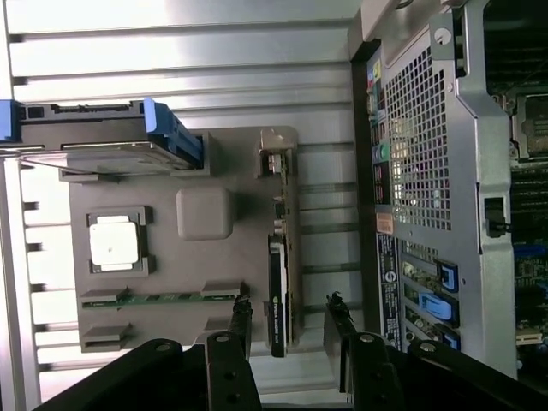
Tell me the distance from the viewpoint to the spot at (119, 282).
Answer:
approx. 32 cm
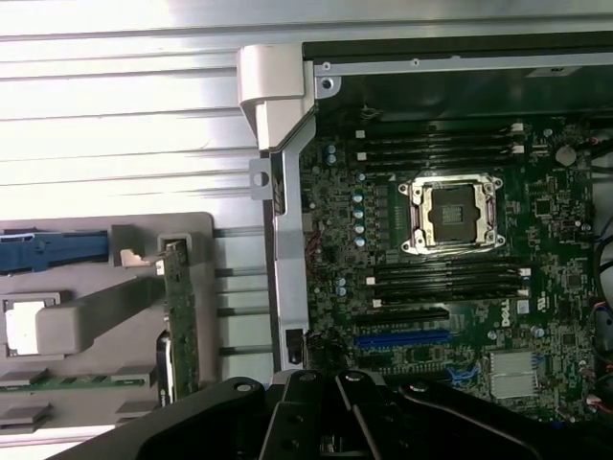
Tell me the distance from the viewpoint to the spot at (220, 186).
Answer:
approx. 37 cm
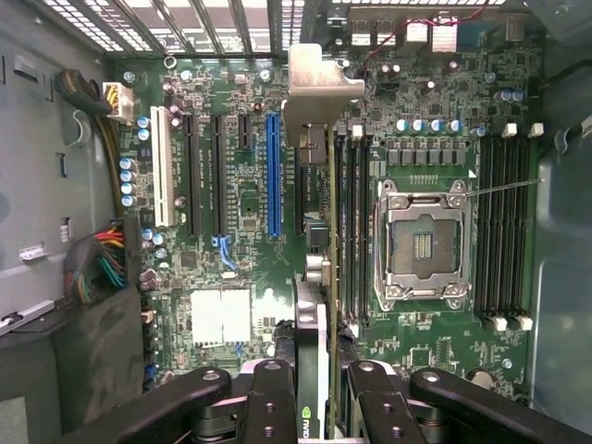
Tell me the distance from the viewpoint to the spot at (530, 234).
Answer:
approx. 29 cm
